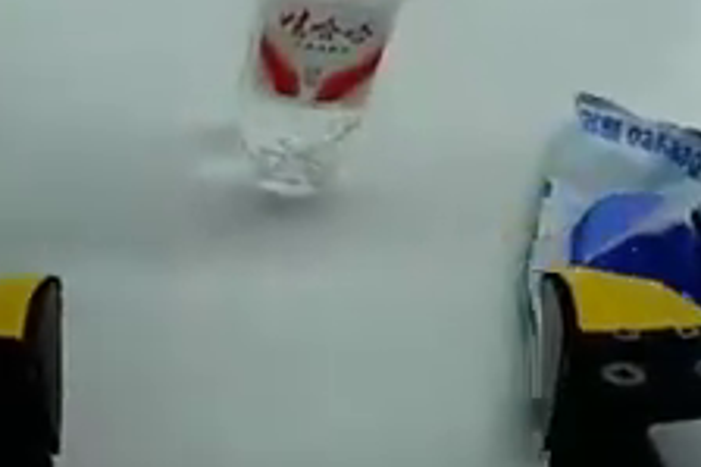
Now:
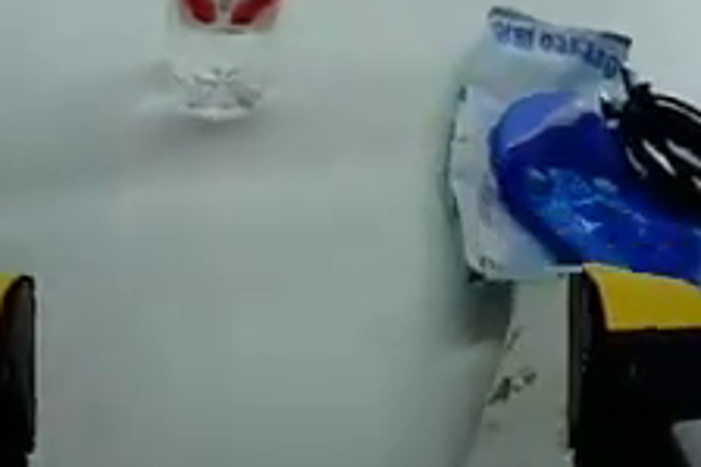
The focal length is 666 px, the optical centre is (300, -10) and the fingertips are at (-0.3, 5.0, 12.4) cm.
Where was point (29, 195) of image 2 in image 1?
[71, 251]
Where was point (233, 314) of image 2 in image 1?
[289, 415]
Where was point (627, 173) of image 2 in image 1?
out of view
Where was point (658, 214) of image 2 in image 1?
out of view
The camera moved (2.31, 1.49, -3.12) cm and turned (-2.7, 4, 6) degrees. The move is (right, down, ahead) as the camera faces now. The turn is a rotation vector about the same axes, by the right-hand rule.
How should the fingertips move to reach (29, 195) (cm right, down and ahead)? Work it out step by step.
Match in image 1: (71, 251)
Lens distortion: too large to triangulate
Estimated depth ≈ 27.3 cm
Right of the camera ≈ -12.2 cm
Down from the camera ≈ 9.3 cm
From the fingertips = (right, down, depth) - fingertips = (-12.2, 9.3, 27.3) - (-0.3, 5.0, 12.4) = (-11.9, 4.3, 14.9) cm
Would the fingertips close on that exact spot? no
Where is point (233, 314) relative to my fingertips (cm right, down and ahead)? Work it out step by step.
Match in image 1: (289, 415)
Lens distortion: too large to triangulate
Estimated depth ≈ 24.4 cm
Right of the camera ≈ -2.7 cm
Down from the camera ≈ 13.0 cm
From the fingertips = (right, down, depth) - fingertips = (-2.7, 13.0, 24.4) - (-0.3, 5.0, 12.4) = (-2.4, 8.0, 12.0) cm
Would the fingertips close on that exact spot? no
